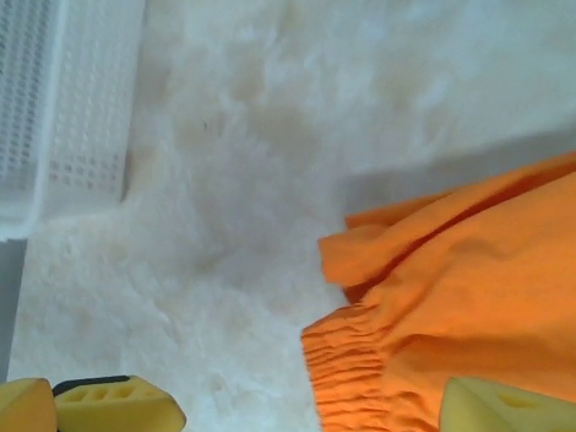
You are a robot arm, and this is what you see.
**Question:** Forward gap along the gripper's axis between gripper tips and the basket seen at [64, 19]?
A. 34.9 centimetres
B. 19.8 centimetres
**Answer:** A

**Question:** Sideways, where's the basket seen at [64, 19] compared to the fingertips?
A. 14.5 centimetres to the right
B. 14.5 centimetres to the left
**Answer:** B

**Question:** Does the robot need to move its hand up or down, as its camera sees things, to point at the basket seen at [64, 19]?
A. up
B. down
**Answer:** A

